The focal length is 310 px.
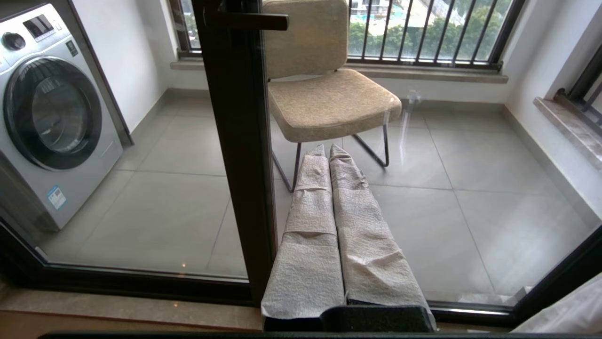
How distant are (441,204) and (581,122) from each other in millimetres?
795

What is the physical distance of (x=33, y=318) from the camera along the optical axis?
105.4cm

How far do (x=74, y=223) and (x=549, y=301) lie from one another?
5.894 feet

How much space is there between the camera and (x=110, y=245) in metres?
1.292

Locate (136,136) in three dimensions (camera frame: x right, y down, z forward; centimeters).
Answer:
(-95.8, -25.2, 175.5)

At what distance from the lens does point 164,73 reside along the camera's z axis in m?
1.943

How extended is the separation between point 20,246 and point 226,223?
707 mm

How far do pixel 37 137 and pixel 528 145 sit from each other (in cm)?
234.1

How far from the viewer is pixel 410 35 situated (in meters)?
1.820

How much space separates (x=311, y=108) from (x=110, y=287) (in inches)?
41.24

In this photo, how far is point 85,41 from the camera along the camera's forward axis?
4.372 feet

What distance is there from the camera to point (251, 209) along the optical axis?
2.440 ft

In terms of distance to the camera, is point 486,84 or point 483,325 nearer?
point 483,325

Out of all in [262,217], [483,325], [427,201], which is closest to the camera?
[262,217]

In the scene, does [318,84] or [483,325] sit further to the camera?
[318,84]

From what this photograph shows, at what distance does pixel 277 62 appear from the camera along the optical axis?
1.524 metres

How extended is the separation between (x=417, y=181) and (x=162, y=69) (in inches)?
65.54

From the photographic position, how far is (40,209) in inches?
46.77

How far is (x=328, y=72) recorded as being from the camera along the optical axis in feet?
5.423

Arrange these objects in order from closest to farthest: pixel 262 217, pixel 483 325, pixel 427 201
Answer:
pixel 262 217 < pixel 483 325 < pixel 427 201

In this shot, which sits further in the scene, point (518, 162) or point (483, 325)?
point (518, 162)

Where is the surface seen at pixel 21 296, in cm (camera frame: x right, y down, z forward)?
(-101.3, 41.5, 110.4)

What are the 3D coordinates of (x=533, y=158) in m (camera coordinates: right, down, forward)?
(1.248, -0.118, 1.659)
